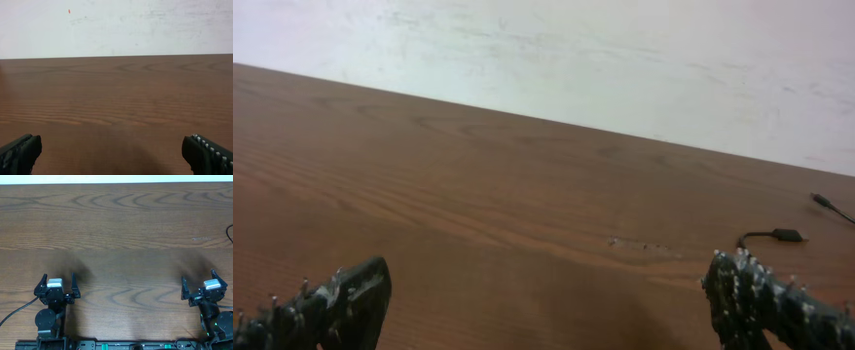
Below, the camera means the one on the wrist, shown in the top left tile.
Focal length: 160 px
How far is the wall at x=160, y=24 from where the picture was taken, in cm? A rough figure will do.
54 cm.
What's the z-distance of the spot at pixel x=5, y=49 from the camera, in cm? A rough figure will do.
62 cm.
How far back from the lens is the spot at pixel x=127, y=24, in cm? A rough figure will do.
54 cm.
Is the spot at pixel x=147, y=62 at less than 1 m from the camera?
Yes.
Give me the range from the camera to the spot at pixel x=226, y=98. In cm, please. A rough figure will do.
37 cm.
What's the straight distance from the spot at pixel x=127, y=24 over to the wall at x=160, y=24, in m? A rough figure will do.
0.11 m.
